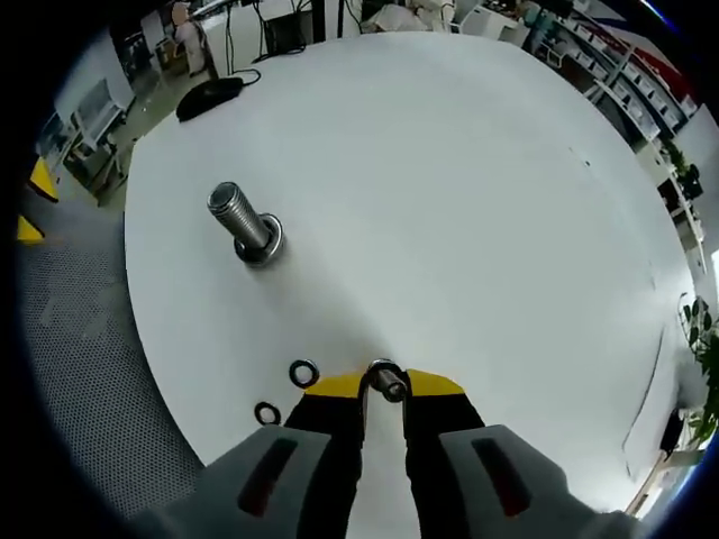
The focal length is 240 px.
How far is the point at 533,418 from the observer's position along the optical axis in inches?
5.06

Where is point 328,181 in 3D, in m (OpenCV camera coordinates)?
(-0.038, -0.069, 0.177)

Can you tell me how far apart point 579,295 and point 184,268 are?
0.349 metres

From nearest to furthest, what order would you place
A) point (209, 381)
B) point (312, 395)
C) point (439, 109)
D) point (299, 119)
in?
point (312, 395) → point (209, 381) → point (299, 119) → point (439, 109)

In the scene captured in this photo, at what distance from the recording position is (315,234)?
0.162 meters

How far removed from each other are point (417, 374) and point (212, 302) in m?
0.144

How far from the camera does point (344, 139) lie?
19.4cm

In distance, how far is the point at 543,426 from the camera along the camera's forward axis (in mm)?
126

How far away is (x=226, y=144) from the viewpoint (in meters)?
0.189

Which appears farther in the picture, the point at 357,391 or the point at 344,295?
the point at 344,295

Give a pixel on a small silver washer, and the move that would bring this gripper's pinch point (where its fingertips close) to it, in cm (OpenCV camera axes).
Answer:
(303, 374), offset (-5.6, 1.1, 0.4)

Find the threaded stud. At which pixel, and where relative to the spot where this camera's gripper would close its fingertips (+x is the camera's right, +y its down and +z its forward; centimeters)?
(243, 220), offset (-8.3, -8.0, -1.7)

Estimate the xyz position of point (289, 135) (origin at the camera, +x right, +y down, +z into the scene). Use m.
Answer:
(-0.085, -0.128, 0.194)

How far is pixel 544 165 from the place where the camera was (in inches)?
8.41

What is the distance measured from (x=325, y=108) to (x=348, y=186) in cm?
11.9

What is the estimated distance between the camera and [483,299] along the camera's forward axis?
15.6cm

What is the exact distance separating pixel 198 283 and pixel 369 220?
0.141 m

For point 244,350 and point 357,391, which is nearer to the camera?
point 357,391

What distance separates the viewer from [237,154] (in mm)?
184
